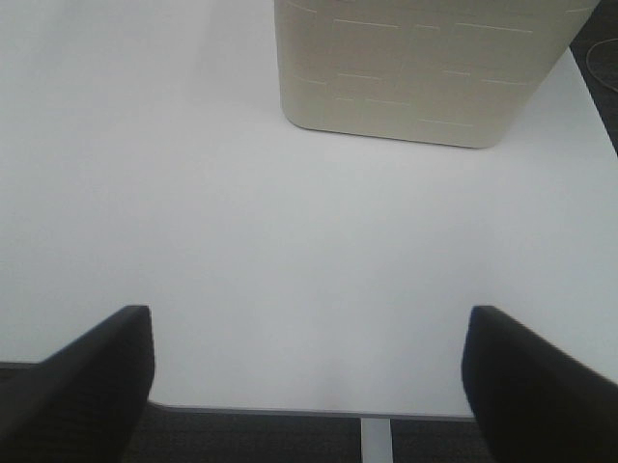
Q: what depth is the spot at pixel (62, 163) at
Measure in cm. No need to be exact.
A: 44 cm
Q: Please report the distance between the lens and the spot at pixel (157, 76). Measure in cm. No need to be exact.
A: 52 cm
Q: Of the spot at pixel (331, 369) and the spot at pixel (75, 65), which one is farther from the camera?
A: the spot at pixel (75, 65)
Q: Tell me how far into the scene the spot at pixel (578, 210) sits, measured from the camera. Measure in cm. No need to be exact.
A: 43 cm
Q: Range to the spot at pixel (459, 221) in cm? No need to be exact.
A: 42 cm
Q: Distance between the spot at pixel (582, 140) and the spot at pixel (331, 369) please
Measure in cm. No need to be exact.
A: 34 cm
